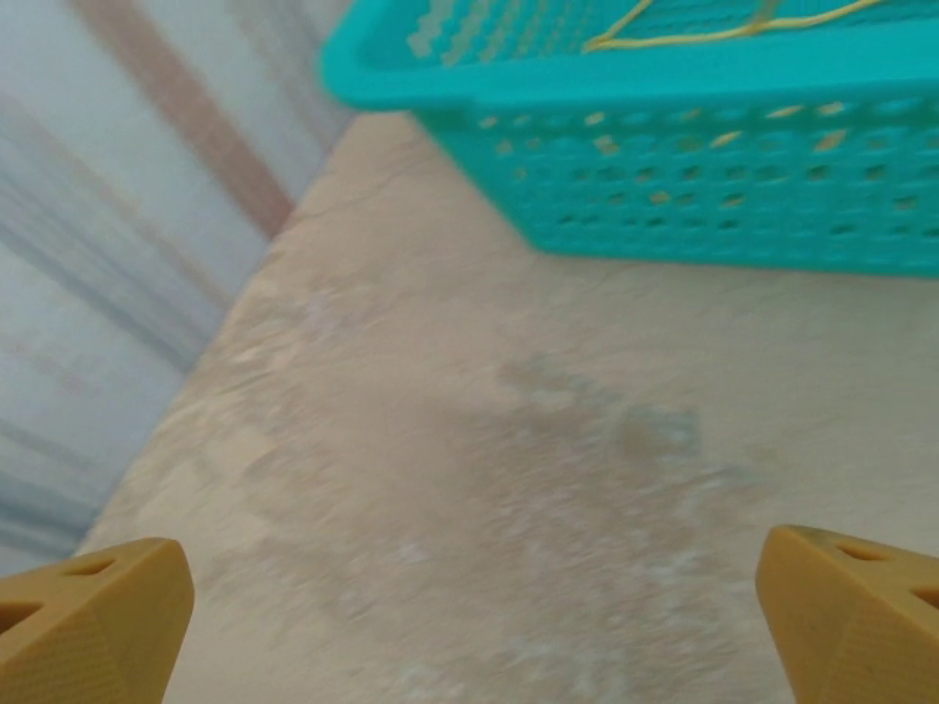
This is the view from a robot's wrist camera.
1. Range to the teal basket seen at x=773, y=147 in meters? Number only.
0.136
2. What move in the plane normal to the approach direction makes the tool tip face the teal basket head-on in meters? Number only. Count left and up as positive.
-0.073, +0.056
